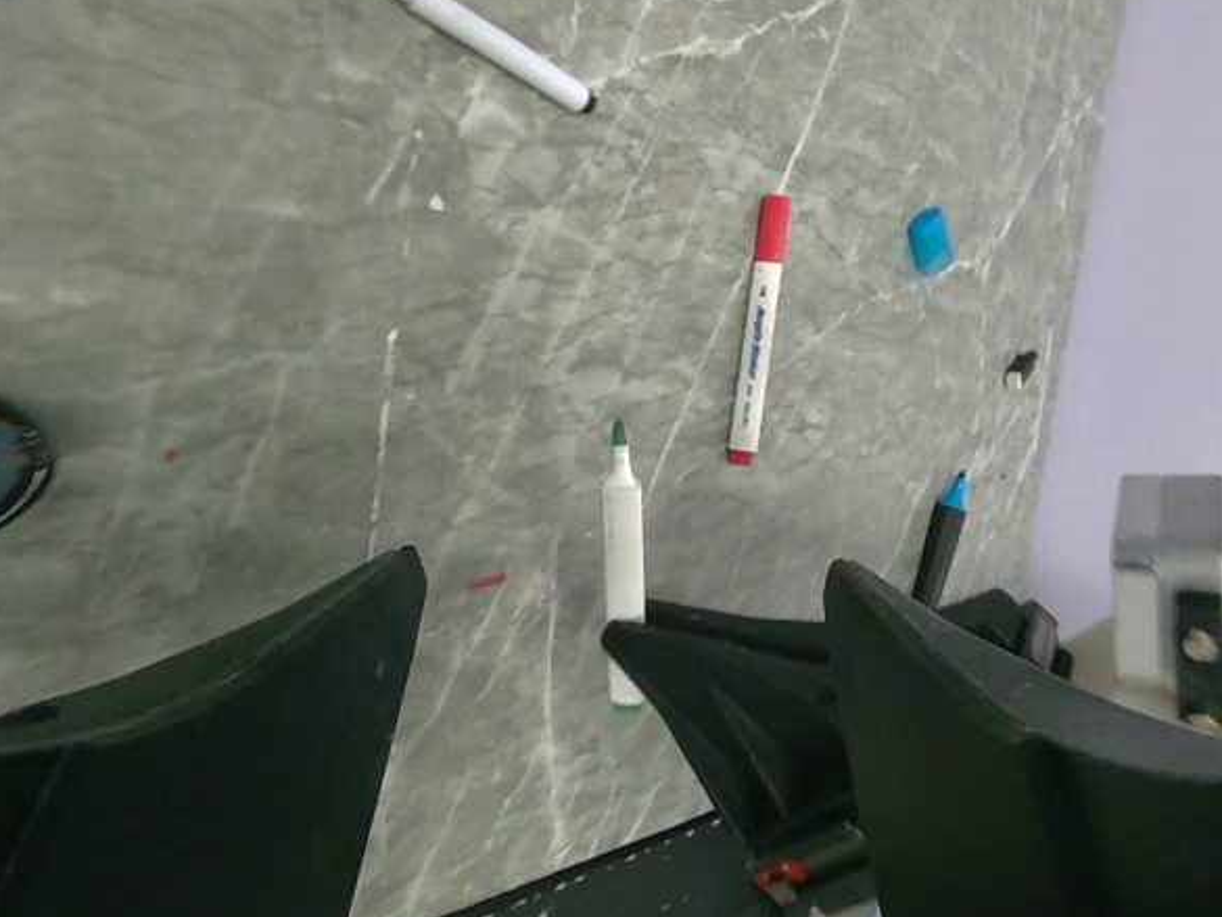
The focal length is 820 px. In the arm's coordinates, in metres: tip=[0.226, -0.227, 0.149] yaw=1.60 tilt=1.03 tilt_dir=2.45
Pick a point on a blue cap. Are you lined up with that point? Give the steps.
Blue cap: pixel (930, 239)
Where the gripper would land if lowered straight down: (293, 478)
Gap right in the image ≈ 0.361 m
Gap up in the image ≈ 0.097 m
Image right, in the arm's axes = (cos(yaw), sin(yaw)) = (cos(1.60), sin(1.60)) = (-0.029, 1.000)
Image up, in the arm's axes = (-sin(yaw), cos(yaw)) = (-1.000, -0.029)
Move = gap right * image right + gap up * image up = 0.361 * (-0.029, 1.000) + 0.097 * (-1.000, -0.029) = (-0.107, 0.358) m
Target = tip + move = (0.226, -0.227) + (-0.107, 0.358) = (0.119, 0.131) m
Length of the move = sqrt((-0.107)^2 + 0.358^2) = 0.374 m
Lined up (within 0.02 m)? 0.374 >= 0.02, so no
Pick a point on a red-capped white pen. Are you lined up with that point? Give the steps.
Red-capped white pen: pixel (757, 326)
Where the gripper would land if lowered straight down: (293, 478)
Gap right in the image ≈ 0.206 m
Gap up in the image ≈ 0.046 m
Image right, in the arm's axes = (cos(yaw), sin(yaw)) = (cos(1.60), sin(1.60)) = (-0.029, 1.000)
Image up, in the arm's axes = (-sin(yaw), cos(yaw)) = (-1.000, -0.029)
Move = gap right * image right + gap up * image up = 0.206 * (-0.029, 1.000) + 0.046 * (-1.000, -0.029) = (-0.052, 0.205) m
Target = tip + move = (0.226, -0.227) + (-0.052, 0.205) = (0.174, -0.022) m
Length of the move = sqrt((-0.052)^2 + 0.205^2) = 0.211 m
Lined up (within 0.02 m)? 0.211 >= 0.02, so no
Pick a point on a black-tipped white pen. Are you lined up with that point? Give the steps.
Black-tipped white pen: pixel (491, 42)
Where the gripper would land if lowered straight down: (293, 478)
Gap right in the image ≈ 0.066 m
Gap up in the image ≈ 0.133 m
Image right, in the arm's axes = (cos(yaw), sin(yaw)) = (cos(1.60), sin(1.60)) = (-0.029, 1.000)
Image up, in the arm's axes = (-sin(yaw), cos(yaw)) = (-1.000, -0.029)
Move = gap right * image right + gap up * image up = 0.066 * (-0.029, 1.000) + 0.133 * (-1.000, -0.029) = (-0.135, 0.062) m
Target = tip + move = (0.226, -0.227) + (-0.135, 0.062) = (0.091, -0.165) m
Length of the move = sqrt((-0.135)^2 + 0.062^2) = 0.149 m
Lined up (within 0.02 m)? 0.149 >= 0.02, so no
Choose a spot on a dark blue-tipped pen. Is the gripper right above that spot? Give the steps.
Dark blue-tipped pen: pixel (943, 531)
Where the gripper would land if lowered straight down: (293, 478)
Gap right in the image ≈ 0.414 m
Gap up in the image ≈ -0.085 m
Image right, in the arm's axes = (cos(yaw), sin(yaw)) = (cos(1.60), sin(1.60)) = (-0.029, 1.000)
Image up, in the arm's axes = (-sin(yaw), cos(yaw)) = (-1.000, -0.029)
Move = gap right * image right + gap up * image up = 0.414 * (-0.029, 1.000) + (-0.085) * (-1.000, -0.029) = (0.073, 0.416) m
Target = tip + move = (0.226, -0.227) + (0.073, 0.416) = (0.299, 0.189) m
Length of the move = sqrt(0.073^2 + 0.416^2) = 0.422 m
Lined up (within 0.02 m)? 0.422 >= 0.02, so no
